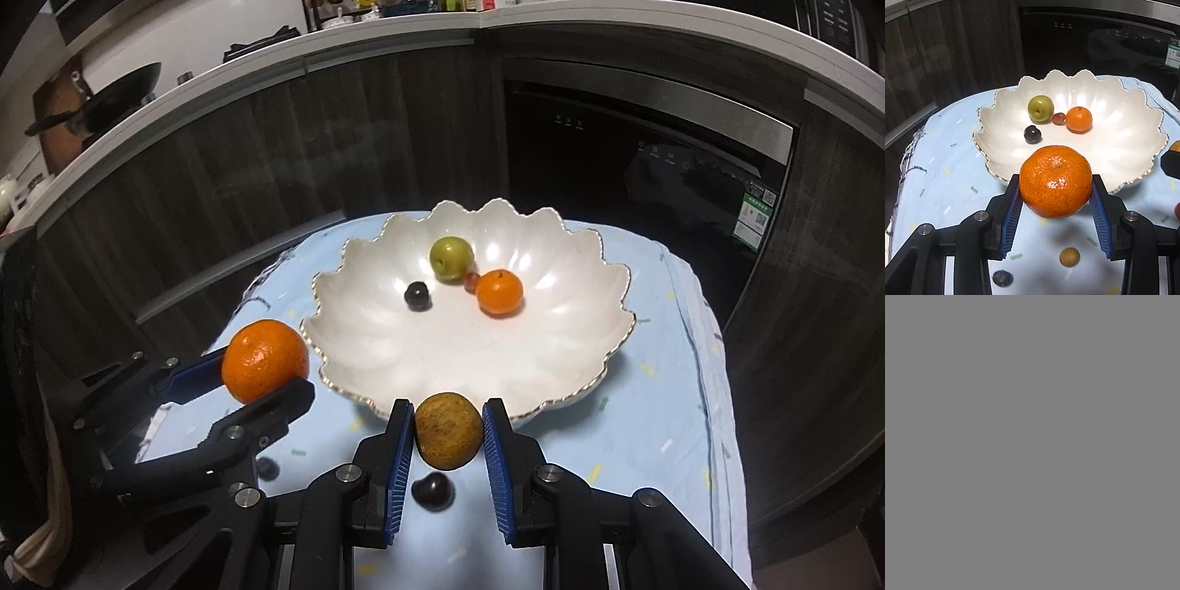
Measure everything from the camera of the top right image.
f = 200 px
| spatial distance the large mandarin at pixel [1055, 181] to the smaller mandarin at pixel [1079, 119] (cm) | 23.1 |
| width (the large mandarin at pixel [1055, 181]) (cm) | 4.0 |
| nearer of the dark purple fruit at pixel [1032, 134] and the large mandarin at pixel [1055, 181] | large mandarin |
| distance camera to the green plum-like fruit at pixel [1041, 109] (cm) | 33.8 |
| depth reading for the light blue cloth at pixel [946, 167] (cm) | 28.9 |
